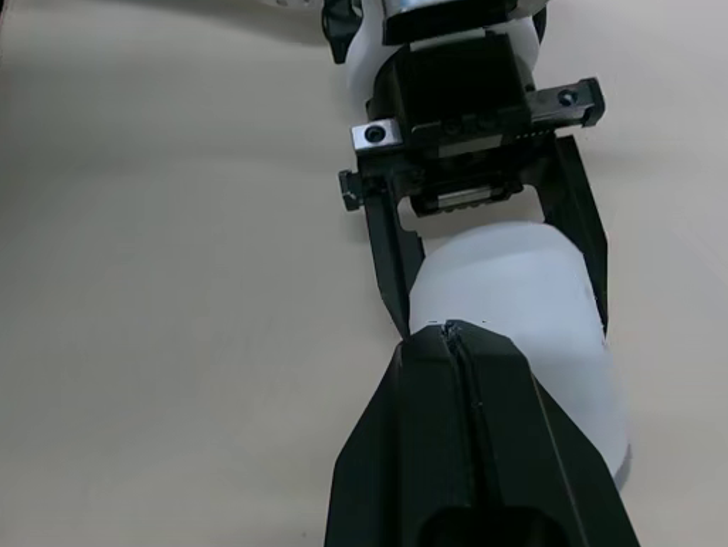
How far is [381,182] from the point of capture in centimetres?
18.4

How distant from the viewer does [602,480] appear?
2.32 inches

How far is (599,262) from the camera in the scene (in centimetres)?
17.3

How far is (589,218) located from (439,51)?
0.232ft

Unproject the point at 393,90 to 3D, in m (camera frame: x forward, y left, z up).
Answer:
(0.169, -0.009, 0.055)

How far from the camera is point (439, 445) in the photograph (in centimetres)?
6.1

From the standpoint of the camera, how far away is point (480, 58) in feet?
0.540

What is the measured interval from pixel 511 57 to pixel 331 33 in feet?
0.264

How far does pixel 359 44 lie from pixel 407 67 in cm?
2.3

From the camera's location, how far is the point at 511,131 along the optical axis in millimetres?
168

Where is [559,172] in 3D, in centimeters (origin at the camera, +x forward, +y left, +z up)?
(18.4, -6.6, 3.4)

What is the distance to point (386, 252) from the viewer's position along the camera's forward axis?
179 mm

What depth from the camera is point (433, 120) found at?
0.532ft

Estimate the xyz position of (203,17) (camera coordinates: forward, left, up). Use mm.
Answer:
(282, 78, 125)

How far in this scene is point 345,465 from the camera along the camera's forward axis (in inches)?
2.58

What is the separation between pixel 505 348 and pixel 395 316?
0.102 metres
